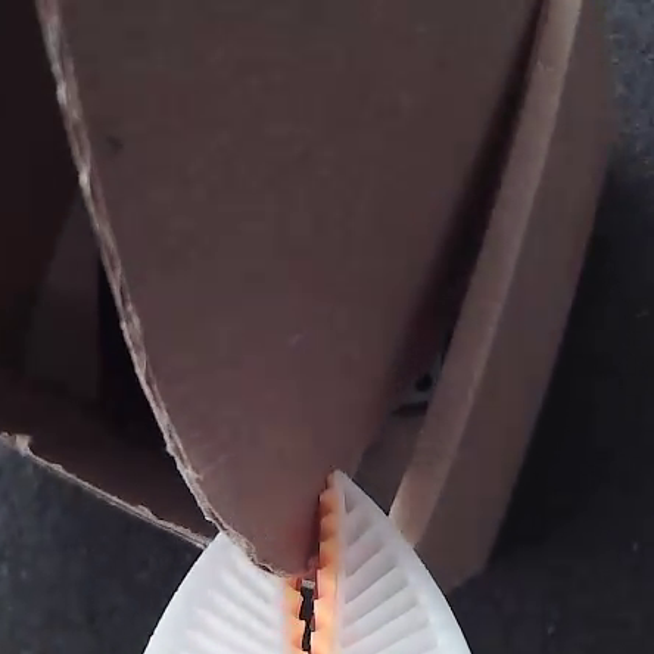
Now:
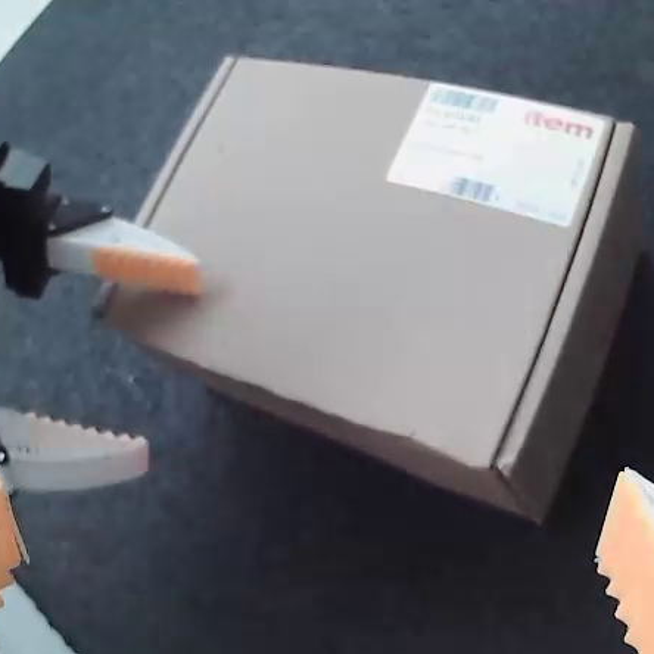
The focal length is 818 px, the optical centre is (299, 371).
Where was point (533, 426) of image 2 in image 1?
[457, 460]
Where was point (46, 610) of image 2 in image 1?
out of view
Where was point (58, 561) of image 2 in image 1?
out of view
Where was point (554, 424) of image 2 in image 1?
[497, 433]
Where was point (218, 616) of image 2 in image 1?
out of view
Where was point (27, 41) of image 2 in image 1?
out of view
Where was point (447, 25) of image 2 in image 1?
out of view
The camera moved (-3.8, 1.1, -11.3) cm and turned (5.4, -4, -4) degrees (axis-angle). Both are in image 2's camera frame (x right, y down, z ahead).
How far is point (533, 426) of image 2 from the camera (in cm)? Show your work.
In image 1: (457, 460)
Lens distortion: too large to triangulate
Estimated depth ≈ 23.5 cm
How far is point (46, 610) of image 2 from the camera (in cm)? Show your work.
In image 1: out of view, so can't triangulate
Estimated depth ≈ 38.4 cm
